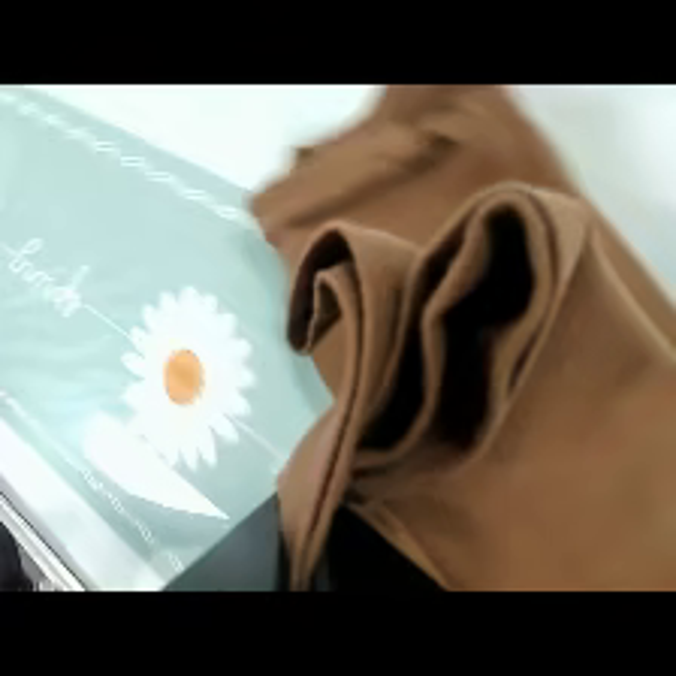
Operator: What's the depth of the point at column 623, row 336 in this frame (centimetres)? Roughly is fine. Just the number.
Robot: 29
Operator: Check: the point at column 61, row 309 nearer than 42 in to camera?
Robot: yes
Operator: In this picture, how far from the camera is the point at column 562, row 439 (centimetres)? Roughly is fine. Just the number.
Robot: 31
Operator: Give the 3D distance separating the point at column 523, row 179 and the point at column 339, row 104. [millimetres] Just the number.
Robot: 124
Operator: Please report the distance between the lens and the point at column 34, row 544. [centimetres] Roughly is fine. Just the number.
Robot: 56
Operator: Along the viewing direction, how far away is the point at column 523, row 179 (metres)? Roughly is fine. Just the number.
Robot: 0.34
